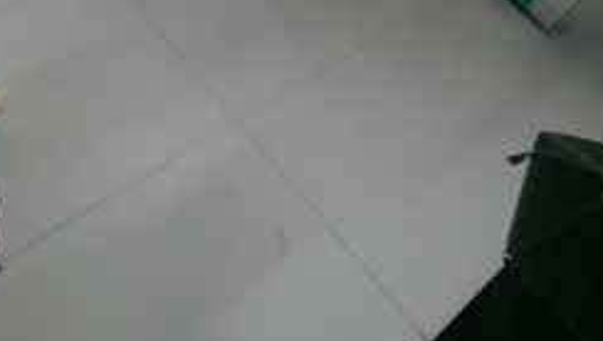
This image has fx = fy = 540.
The camera is separated from pixel (451, 23) by 28.6 cm.
Of pixel (147, 23) and pixel (65, 181), the more distant from the viewpoint is pixel (147, 23).
Seen from the camera, pixel (483, 169) lies further off than pixel (134, 77) by about 4.0 cm.
